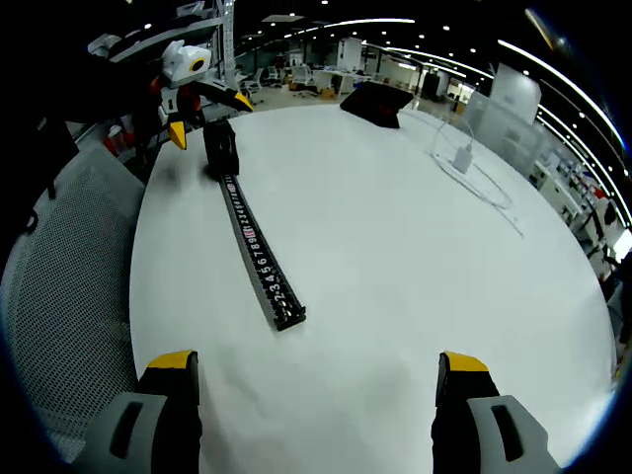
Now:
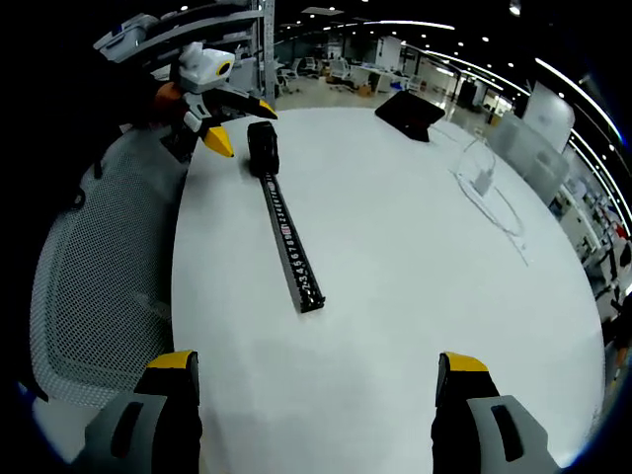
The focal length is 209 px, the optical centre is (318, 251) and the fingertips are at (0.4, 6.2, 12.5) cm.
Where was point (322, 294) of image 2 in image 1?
[301, 304]
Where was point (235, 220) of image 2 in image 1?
[193, 229]
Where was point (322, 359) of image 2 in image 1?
[306, 374]
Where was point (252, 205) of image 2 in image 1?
[212, 211]
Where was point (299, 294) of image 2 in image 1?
[272, 308]
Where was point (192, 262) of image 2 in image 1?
[149, 280]
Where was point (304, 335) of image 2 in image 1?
[283, 352]
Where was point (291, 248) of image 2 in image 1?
[257, 252]
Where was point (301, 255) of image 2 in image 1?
[270, 259]
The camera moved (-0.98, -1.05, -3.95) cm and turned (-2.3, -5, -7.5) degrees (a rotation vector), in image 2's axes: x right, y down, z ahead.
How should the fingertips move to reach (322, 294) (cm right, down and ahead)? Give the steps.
Same point in image 1: (301, 304)
Lens distortion: small
With the camera's turn undone = (301, 304) rotated by (2.3, 5, 7.5) degrees = (313, 294)
Parallax in x = 313 - 322 = -9 px, too small to triangulate
Estimated depth ~ 21.2 cm
Right of the camera ~ 0.5 cm
Down from the camera ~ 4.5 cm
Offset = (right, down, depth) - fingertips = (0.5, 4.5, 21.2) - (0.4, 6.2, 12.5) = (0.1, -1.7, 8.7) cm
If I closed now, would that point be between the fingertips? no
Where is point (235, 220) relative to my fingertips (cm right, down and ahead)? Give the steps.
Same point in image 1: (193, 229)
Lens distortion: too large to triangulate
Estimated depth ~ 26.4 cm
Right of the camera ~ -11.1 cm
Down from the camera ~ -4.1 cm
Offset = (right, down, depth) - fingertips = (-11.1, -4.1, 26.4) - (0.4, 6.2, 12.5) = (-11.5, -10.3, 13.9) cm
If I closed now, would that point be between the fingertips? no
